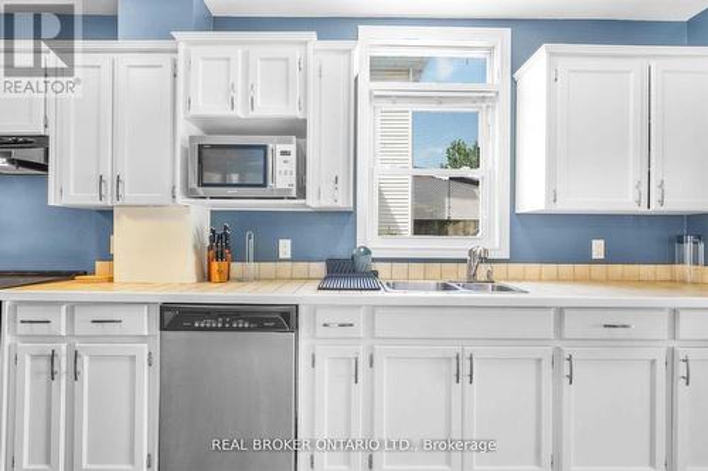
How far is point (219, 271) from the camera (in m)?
2.803
